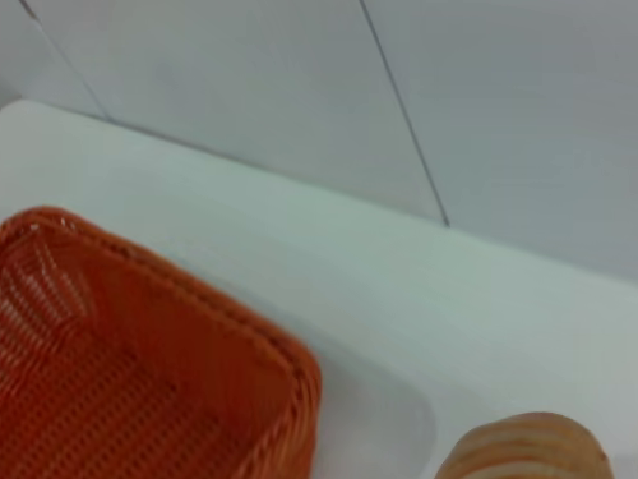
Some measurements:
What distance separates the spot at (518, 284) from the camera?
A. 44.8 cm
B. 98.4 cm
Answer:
A. 44.8 cm
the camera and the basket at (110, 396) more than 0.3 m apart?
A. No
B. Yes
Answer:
B. Yes
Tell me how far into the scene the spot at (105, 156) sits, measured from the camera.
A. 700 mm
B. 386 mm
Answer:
A. 700 mm
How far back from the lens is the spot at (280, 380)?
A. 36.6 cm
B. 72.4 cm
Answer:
A. 36.6 cm
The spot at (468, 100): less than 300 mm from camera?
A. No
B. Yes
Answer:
A. No
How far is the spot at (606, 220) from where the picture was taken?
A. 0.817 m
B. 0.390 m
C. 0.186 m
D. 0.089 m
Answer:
B. 0.390 m
